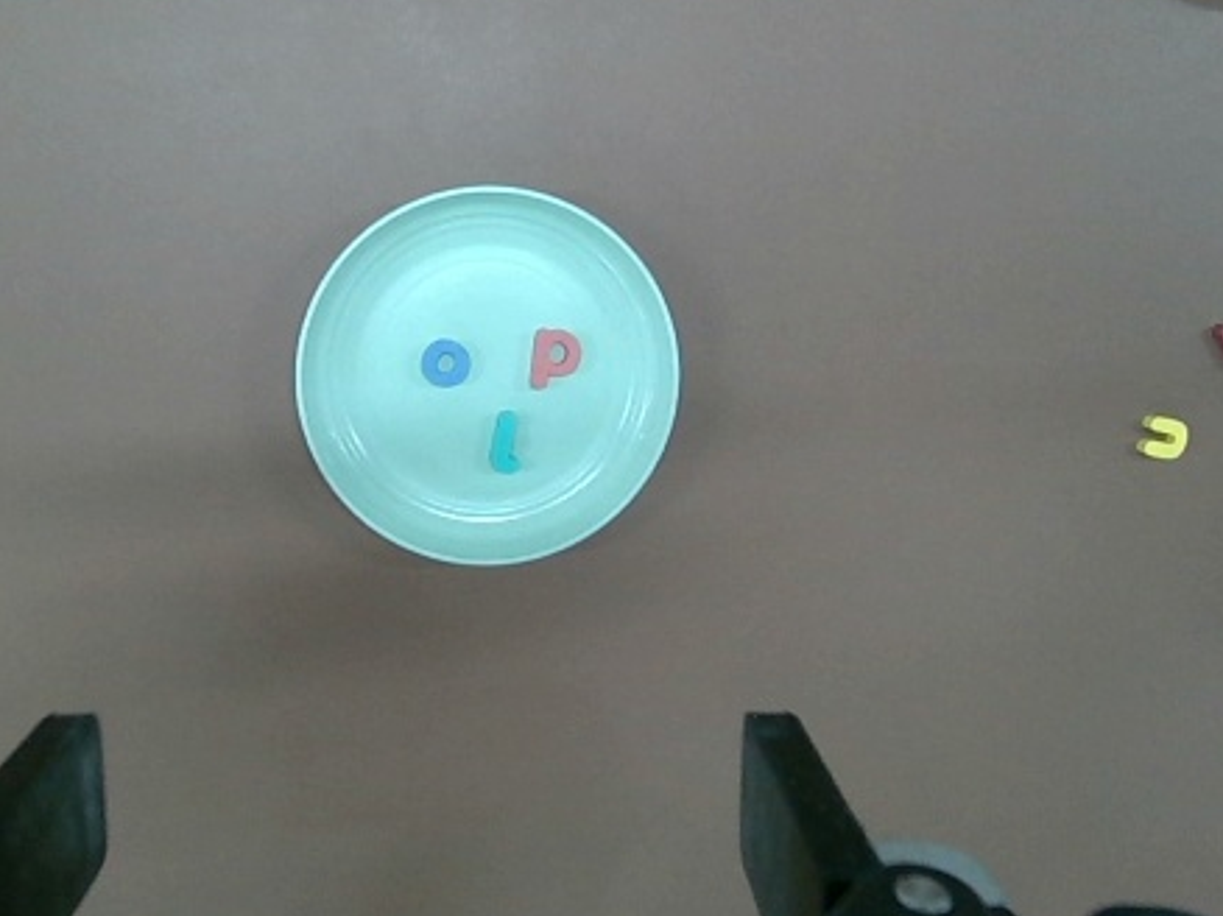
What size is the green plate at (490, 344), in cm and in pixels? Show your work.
Physical size ≈ 19.6 cm
Edges: (297, 375), (677, 375)
Size in the image = 677 - 297 = 380 px
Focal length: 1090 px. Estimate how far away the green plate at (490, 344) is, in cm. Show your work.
Distance from the camera = focal length · physical size / size in the image = 1090 · 19.6 / 380 = 56.2 cm
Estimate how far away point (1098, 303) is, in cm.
60.7
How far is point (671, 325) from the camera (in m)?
0.559
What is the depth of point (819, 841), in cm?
11.6
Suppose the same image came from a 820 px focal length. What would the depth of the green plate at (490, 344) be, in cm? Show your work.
Distance from the camera = focal length · physical size / size in the image = 820 · 19.6 / 380 = 42.3 cm
